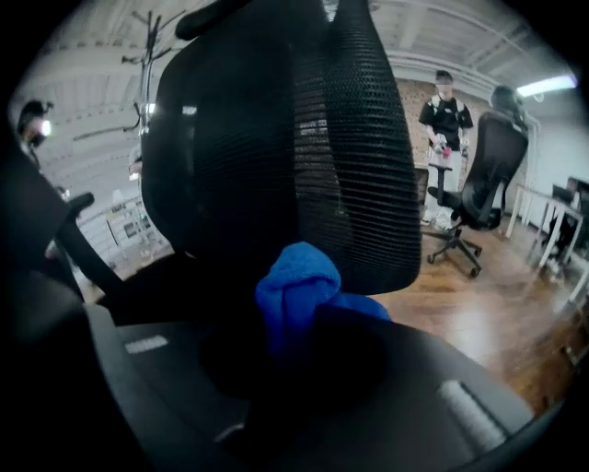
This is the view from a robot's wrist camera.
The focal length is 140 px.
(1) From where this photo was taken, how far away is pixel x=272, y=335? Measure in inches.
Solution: Close to 3.0 inches.
